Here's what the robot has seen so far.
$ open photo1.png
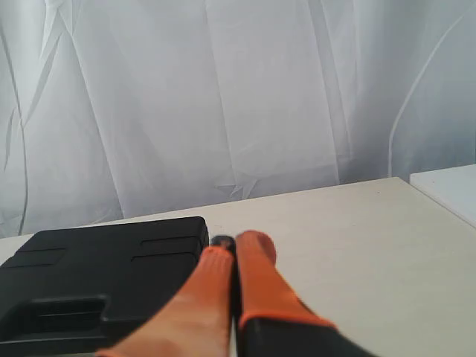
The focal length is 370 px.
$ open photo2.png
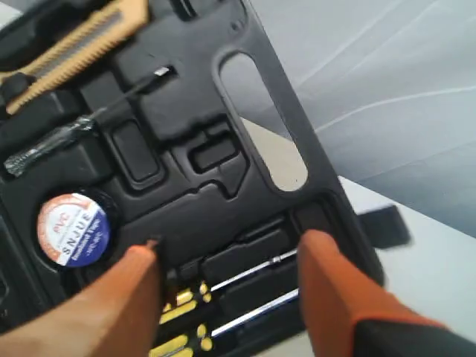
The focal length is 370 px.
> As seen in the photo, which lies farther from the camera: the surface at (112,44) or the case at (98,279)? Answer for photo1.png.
the surface at (112,44)
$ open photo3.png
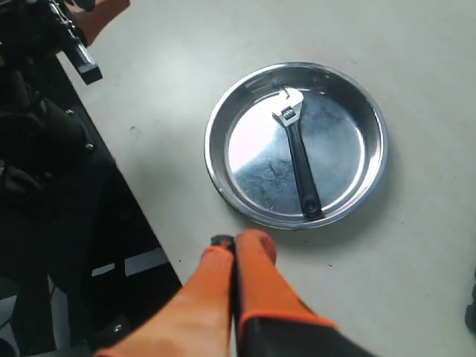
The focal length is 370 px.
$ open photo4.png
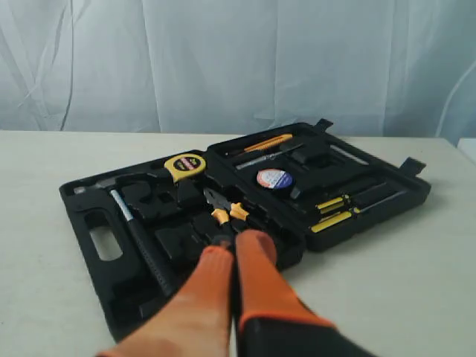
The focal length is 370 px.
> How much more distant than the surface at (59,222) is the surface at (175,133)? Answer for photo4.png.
32.4 centimeters
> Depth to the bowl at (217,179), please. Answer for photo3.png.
48.3 centimeters
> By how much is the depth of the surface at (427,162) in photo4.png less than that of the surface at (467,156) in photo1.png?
18.3 centimeters
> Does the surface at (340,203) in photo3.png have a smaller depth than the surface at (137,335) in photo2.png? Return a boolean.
false
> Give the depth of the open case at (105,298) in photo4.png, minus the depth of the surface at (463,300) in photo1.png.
-6.3 centimeters
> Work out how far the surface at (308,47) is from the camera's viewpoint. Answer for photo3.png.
57.1 centimeters
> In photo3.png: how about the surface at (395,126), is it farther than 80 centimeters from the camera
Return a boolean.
false
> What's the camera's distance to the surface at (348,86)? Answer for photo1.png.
73.0 centimeters
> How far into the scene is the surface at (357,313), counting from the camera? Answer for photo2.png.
7.5 centimeters
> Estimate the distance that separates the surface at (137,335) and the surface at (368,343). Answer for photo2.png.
5.3 centimeters
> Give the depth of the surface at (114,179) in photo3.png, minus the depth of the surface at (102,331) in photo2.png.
48.0 centimeters
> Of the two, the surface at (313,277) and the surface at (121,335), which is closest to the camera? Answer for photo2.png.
the surface at (121,335)
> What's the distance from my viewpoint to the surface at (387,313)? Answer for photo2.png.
7.5 centimeters
